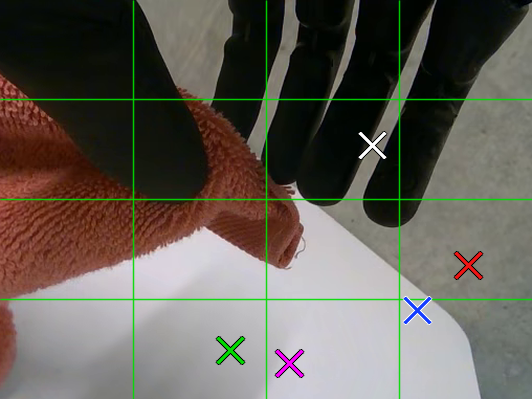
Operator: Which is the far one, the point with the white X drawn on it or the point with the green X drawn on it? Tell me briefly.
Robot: It would be the point with the white X drawn on it.
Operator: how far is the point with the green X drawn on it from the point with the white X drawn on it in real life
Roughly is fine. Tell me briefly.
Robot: It comes to 44 cm.
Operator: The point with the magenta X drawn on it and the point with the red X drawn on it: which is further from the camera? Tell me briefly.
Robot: The point with the red X drawn on it, I'd say.
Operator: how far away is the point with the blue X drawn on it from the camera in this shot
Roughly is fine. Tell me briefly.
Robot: Estimated at 59 cm.
